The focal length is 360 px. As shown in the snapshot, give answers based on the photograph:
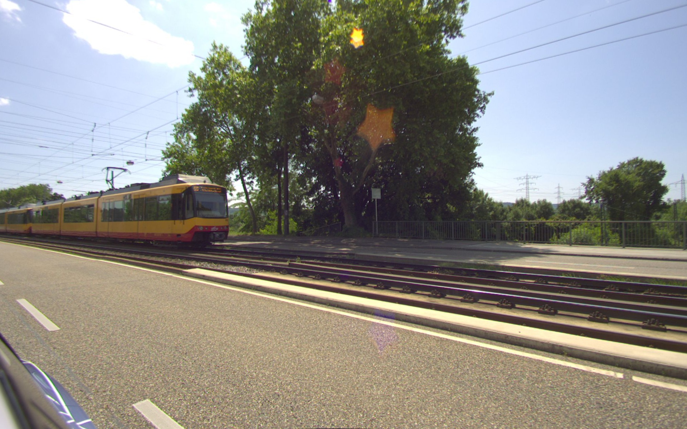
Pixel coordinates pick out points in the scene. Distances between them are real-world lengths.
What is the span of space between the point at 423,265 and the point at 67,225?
3218cm

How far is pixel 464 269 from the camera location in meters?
10.3

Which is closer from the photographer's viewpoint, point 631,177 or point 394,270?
point 394,270

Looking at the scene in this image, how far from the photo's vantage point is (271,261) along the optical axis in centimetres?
1365

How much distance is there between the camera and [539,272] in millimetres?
8990

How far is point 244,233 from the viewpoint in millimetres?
17909

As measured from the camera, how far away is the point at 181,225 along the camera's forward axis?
17.4m

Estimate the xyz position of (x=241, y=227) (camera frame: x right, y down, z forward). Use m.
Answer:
(-4.68, 0.70, 17.33)

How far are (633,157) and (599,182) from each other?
11.7 m

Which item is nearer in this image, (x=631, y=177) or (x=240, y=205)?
(x=240, y=205)

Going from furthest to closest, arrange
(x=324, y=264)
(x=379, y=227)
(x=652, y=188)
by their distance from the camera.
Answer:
(x=652, y=188)
(x=379, y=227)
(x=324, y=264)

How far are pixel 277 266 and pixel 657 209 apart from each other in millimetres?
79532

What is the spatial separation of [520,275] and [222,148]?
34.6 m

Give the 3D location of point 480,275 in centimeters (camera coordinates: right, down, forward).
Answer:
(391, 167, 980)

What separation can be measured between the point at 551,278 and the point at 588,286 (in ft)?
2.57

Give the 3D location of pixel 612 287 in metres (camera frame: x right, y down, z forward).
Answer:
(5.27, 1.38, 6.85)

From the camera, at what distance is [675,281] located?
7.75 m

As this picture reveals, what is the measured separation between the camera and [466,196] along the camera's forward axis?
33.7 meters

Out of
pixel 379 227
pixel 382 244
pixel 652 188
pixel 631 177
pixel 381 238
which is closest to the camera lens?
pixel 382 244

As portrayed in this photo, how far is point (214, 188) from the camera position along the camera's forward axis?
16.9m

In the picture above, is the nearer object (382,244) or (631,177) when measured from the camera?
(382,244)

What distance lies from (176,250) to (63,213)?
65.6ft

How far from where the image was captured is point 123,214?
22452 mm
